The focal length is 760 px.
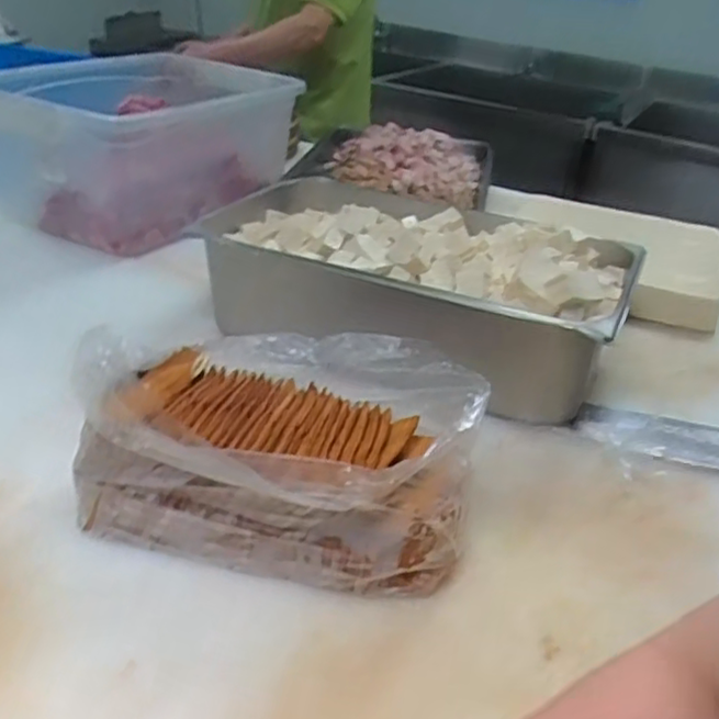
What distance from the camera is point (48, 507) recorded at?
0.681 meters

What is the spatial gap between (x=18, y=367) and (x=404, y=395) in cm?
53.4

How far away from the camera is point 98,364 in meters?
0.591

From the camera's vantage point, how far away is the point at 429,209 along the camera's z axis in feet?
3.434

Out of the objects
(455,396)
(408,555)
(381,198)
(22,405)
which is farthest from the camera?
(381,198)

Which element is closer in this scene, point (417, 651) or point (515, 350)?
point (417, 651)

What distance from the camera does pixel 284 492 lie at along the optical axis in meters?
0.554

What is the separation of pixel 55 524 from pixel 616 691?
511 mm

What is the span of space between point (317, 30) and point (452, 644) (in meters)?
1.431

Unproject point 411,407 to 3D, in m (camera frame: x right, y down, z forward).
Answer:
(0.047, 0.044, 0.689)

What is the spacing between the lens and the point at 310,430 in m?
0.631

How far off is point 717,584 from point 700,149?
1.937m

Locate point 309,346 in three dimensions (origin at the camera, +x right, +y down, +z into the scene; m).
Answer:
(-0.046, -0.012, 0.691)

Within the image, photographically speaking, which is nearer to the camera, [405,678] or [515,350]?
[405,678]

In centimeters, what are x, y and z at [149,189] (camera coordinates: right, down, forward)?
(-30.7, -24.9, 113.3)

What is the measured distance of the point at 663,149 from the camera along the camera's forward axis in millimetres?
2209

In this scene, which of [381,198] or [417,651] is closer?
[417,651]

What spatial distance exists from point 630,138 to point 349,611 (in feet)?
6.289

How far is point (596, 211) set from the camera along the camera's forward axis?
53.47 inches

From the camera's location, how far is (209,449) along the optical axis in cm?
56.3

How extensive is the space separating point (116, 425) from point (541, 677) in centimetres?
37.7

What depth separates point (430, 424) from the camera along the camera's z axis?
2.252 feet

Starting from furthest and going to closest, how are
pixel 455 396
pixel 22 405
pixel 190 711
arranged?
1. pixel 22 405
2. pixel 455 396
3. pixel 190 711
